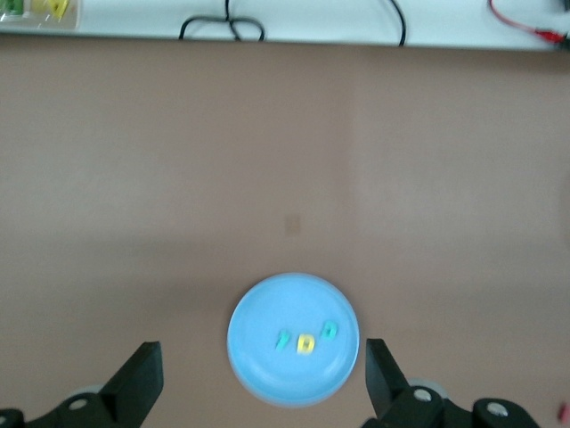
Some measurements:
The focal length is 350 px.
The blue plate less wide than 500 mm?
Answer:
yes
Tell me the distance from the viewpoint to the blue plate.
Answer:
Estimated at 537 mm.
